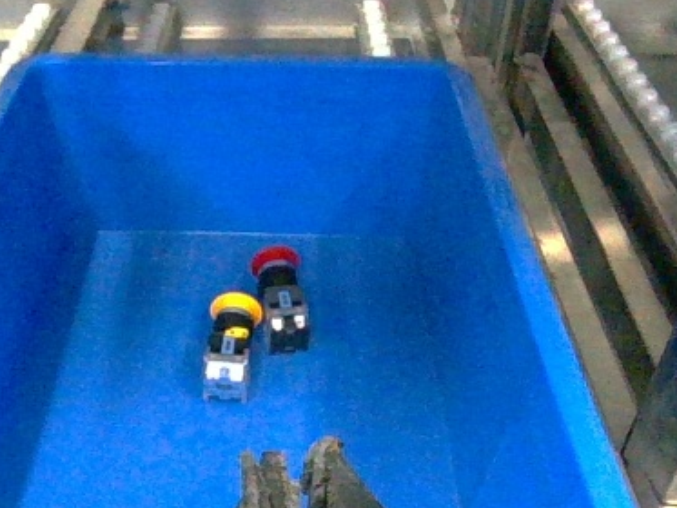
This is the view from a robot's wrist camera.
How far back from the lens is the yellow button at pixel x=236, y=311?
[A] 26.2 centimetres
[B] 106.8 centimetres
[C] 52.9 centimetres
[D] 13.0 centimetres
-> C
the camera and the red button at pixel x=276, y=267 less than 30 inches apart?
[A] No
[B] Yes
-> B
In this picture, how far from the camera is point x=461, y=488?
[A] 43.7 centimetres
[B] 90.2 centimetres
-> A
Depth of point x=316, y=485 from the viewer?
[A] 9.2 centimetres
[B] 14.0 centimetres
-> A
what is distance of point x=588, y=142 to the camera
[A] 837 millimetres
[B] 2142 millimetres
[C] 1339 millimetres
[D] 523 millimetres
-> A
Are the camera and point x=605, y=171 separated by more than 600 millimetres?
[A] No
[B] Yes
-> B
